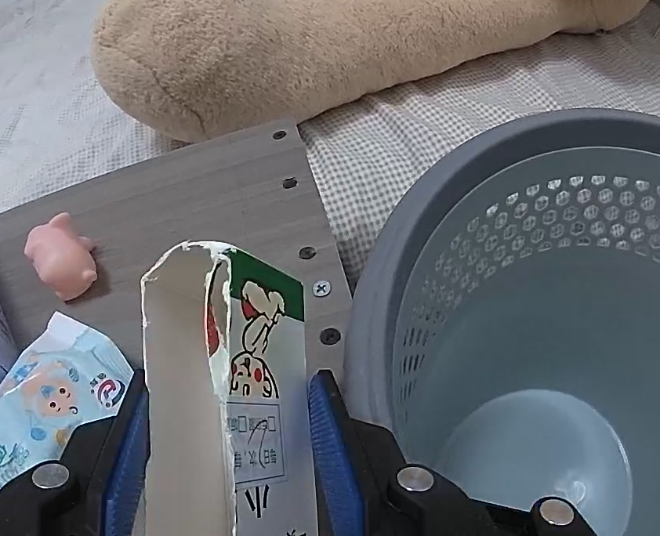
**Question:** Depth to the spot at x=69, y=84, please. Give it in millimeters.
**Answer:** In this image, the depth of the spot at x=69, y=84 is roughly 644 mm.

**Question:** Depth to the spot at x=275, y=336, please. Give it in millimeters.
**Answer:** In this image, the depth of the spot at x=275, y=336 is roughly 113 mm.

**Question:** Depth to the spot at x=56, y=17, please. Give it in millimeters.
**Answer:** In this image, the depth of the spot at x=56, y=17 is roughly 966 mm.

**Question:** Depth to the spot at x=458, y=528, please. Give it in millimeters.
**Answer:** In this image, the depth of the spot at x=458, y=528 is roughly 67 mm.

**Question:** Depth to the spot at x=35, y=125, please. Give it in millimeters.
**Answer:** In this image, the depth of the spot at x=35, y=125 is roughly 577 mm.

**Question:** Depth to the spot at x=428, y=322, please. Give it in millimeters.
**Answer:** In this image, the depth of the spot at x=428, y=322 is roughly 231 mm.

